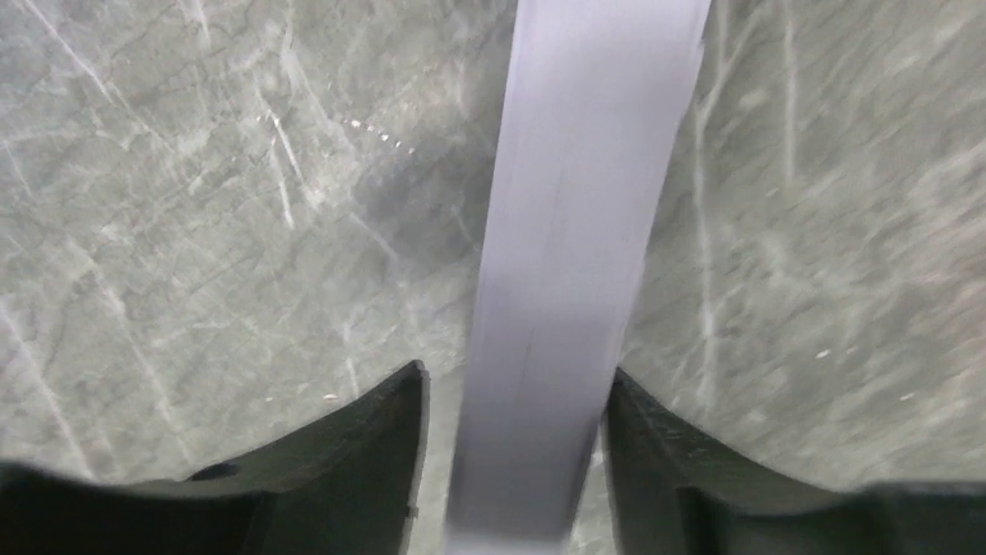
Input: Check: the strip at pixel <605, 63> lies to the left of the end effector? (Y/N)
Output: N
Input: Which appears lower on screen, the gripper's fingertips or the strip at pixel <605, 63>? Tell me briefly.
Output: The gripper's fingertips are lower in the image.
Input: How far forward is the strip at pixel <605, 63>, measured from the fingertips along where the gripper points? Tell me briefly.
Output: 0.6 in or so.
